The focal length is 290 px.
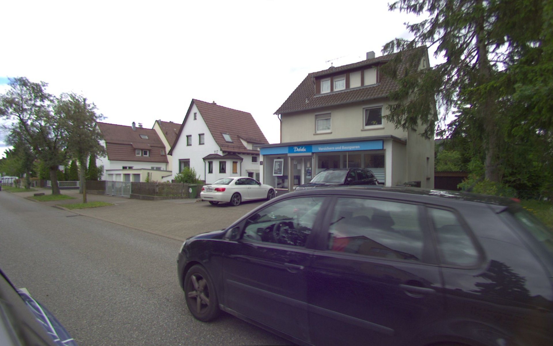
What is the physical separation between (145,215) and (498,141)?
13039 millimetres

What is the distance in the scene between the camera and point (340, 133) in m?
17.8

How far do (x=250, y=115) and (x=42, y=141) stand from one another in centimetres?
2218

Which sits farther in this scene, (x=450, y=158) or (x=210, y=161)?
(x=450, y=158)

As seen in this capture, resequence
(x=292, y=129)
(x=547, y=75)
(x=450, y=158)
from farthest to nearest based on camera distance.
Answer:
(x=450, y=158), (x=292, y=129), (x=547, y=75)

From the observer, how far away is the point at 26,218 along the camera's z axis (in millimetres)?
11643

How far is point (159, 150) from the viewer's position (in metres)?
50.8

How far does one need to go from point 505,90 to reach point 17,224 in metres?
15.6

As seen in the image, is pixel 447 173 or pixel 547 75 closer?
pixel 547 75

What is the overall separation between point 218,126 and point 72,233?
23.8 m

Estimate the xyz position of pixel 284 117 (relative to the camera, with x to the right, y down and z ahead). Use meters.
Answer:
(0.86, -3.77, 20.36)

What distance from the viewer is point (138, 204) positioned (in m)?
16.3

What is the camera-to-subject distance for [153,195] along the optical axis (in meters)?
17.9

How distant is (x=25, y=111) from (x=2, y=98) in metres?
3.25

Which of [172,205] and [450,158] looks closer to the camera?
[172,205]

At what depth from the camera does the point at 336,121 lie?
1792 cm

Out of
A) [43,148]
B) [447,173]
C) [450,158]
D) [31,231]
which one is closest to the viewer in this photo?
[31,231]

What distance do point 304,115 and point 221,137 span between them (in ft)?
43.1

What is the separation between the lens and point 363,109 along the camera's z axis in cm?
1697

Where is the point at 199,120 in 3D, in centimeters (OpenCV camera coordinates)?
(-785, -534, 3089)

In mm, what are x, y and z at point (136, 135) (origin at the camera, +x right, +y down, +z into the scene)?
(-23545, -6167, 50040)

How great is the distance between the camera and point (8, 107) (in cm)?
2333

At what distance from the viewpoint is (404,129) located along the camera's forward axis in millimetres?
13316
